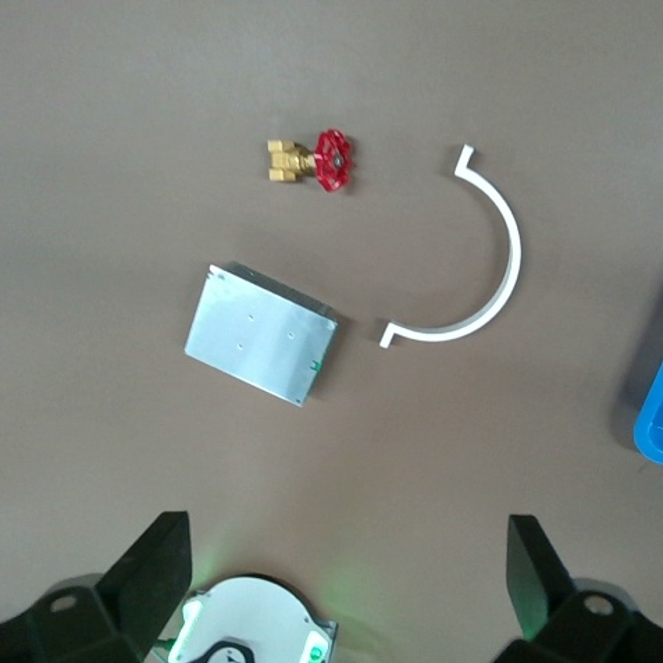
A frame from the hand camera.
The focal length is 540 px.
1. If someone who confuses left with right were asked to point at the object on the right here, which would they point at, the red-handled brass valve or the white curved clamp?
the red-handled brass valve
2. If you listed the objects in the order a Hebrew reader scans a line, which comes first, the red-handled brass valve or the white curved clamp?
the white curved clamp
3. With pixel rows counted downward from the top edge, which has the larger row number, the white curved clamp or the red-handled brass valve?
the white curved clamp
